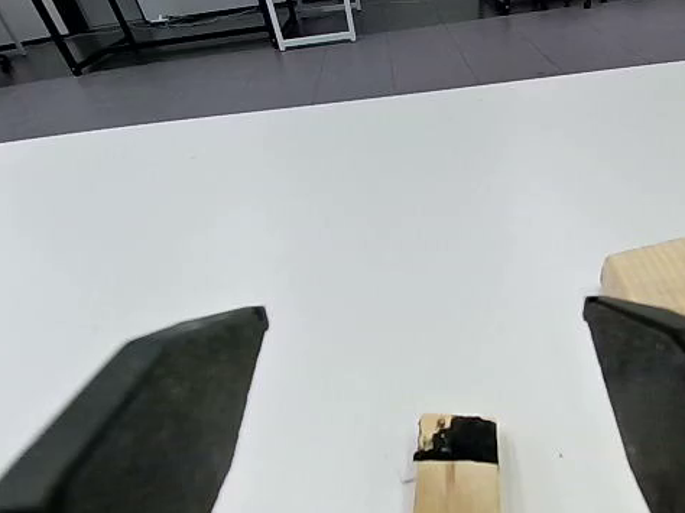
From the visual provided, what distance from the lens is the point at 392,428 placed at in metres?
0.178

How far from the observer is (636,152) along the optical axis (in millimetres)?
311

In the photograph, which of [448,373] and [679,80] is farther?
[679,80]

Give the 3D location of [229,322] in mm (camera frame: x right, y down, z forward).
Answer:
(-22, 13, 89)

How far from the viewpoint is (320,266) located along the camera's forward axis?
0.908 feet

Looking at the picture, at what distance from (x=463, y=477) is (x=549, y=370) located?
7.0 cm

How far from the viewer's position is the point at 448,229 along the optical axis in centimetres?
28.2

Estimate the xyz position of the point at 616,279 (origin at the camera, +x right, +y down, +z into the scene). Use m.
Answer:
(0.134, 0.011, 0.200)

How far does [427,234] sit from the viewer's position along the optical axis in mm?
282

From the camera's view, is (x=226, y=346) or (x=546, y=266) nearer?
(x=226, y=346)

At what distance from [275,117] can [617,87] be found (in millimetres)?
330

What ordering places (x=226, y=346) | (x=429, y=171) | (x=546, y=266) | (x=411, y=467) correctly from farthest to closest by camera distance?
1. (x=429, y=171)
2. (x=546, y=266)
3. (x=411, y=467)
4. (x=226, y=346)

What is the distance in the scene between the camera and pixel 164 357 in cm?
6.8

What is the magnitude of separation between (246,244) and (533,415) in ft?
0.709

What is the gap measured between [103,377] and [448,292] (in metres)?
0.196

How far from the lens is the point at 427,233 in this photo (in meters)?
0.284

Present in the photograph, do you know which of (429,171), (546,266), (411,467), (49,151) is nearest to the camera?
(411,467)

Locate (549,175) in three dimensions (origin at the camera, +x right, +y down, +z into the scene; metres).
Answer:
(0.150, -0.059, 0.309)

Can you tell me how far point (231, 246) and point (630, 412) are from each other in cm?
27.5

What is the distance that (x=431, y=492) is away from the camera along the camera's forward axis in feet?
0.469

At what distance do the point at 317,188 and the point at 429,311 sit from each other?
163 millimetres

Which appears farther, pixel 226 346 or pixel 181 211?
pixel 181 211

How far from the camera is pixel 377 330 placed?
22.4 cm
